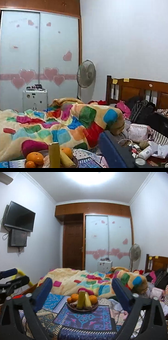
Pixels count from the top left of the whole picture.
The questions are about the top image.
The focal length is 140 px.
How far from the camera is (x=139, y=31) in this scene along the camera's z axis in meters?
1.549

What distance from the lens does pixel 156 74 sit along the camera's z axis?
140.2 cm

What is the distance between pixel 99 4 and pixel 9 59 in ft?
5.783

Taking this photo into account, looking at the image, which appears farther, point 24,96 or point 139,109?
point 24,96

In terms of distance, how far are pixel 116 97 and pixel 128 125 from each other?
0.676 metres

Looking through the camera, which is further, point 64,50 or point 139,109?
point 64,50

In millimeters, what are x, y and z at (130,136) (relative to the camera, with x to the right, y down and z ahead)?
(412, 427, 1094)

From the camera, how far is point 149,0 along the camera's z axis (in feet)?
4.378

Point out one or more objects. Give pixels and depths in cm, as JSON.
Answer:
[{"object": "wooden headboard", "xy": [158, 93], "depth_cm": 137.0}, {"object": "colourful patchwork quilt", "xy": [48, 127], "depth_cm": 90.0}]

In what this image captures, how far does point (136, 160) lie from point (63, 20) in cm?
270.6

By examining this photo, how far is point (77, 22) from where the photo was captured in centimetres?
261.8

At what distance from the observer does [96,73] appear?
2314mm

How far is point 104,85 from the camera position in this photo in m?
2.158

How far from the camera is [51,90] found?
240.2cm

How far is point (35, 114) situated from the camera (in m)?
1.230

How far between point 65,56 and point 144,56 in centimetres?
145.5

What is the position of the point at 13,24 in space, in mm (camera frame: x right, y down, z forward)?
(-1113, -1034, 1994)

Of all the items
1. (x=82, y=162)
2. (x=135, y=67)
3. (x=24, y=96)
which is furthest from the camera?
(x=24, y=96)
